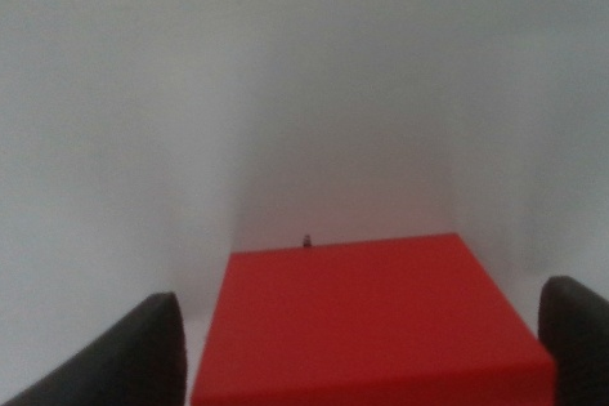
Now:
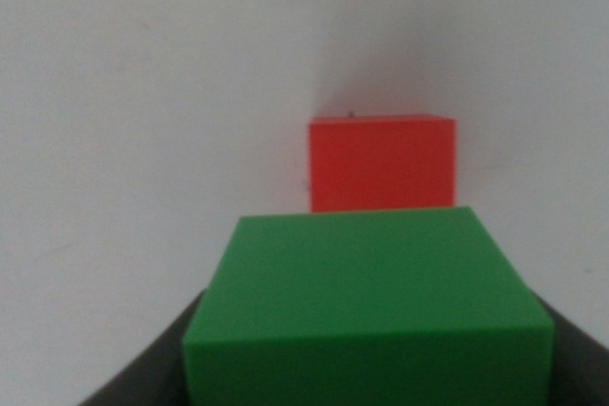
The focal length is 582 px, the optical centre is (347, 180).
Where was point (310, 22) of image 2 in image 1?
[256, 51]
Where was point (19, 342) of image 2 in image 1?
out of view
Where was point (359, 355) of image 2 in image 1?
moved
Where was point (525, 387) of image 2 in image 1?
on the gripper
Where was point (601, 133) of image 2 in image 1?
out of view
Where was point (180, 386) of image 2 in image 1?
on the gripper
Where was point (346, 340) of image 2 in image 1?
moved
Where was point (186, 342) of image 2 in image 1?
on the gripper
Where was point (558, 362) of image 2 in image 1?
on the gripper
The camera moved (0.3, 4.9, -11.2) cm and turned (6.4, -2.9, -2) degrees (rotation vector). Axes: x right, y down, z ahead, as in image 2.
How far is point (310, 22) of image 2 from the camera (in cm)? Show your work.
Match in image 1: (256, 51)
Lens distortion: small
Without the rotation = (256, 51) rotated by (-6.4, 2.9, 2) degrees = (291, 116)
Shift in y = 116 - 22 = 94 px
Pixels from centre = 116 - 180 = -64 px
Depth = (focal length · move down - pixels from centre · move ahead) / shift = (582 · 4.9 - (-64) · (-11.2)) / 94 = (2851.8 - 716.8) / 94 = 2135 / 94 = 22.7 cm
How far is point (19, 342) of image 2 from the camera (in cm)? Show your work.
Match in image 1: out of view, so can't triangulate
Depth by eye ≈ 23.3 cm
